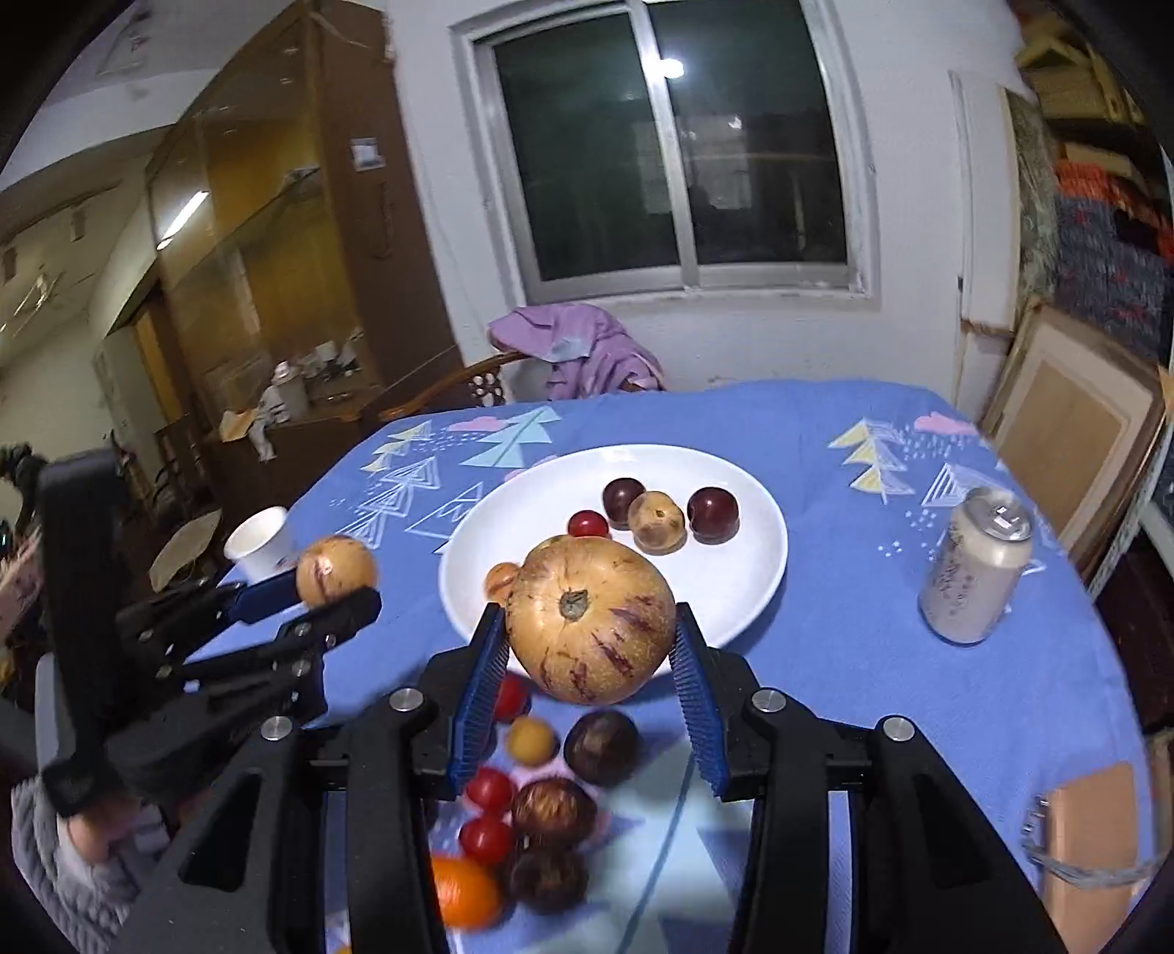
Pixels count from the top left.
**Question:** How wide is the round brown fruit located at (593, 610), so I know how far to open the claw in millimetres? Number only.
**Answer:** 42

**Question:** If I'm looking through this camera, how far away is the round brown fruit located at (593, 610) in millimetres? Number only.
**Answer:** 106

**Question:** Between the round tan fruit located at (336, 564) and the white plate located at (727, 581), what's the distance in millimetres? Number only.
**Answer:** 247

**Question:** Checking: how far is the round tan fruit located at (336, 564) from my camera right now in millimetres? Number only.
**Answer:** 180

